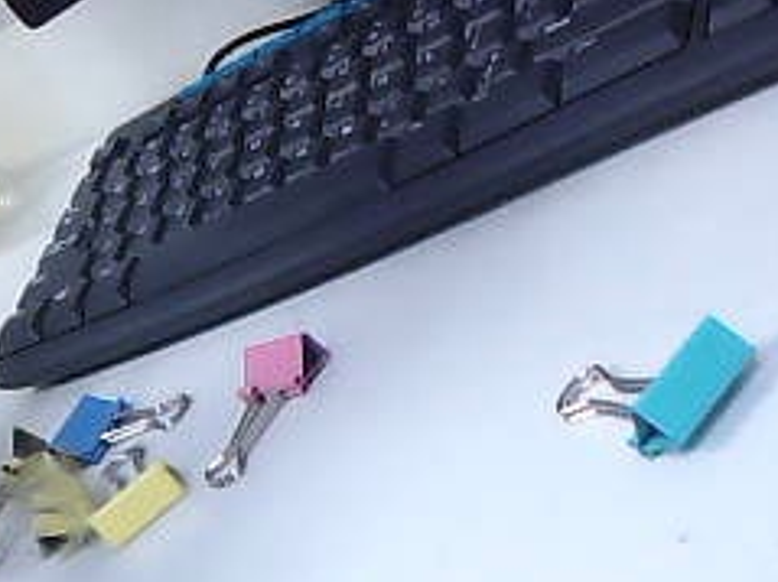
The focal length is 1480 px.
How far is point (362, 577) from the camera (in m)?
0.321
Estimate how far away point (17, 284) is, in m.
0.668
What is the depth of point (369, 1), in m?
0.520
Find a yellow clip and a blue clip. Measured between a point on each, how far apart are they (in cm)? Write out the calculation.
Yellow clip: at (157, 489), depth ≈ 40.6 cm
Blue clip: at (678, 401), depth ≈ 28.0 cm
Gap across the image ≈ 12.1 cm
Depth gap = 40.6 − 28.0 = 12.6 cm
Straight-line distance = √(gap across the image² + depth gap²) = √(12.1² + 12.6²) = 17.5 cm
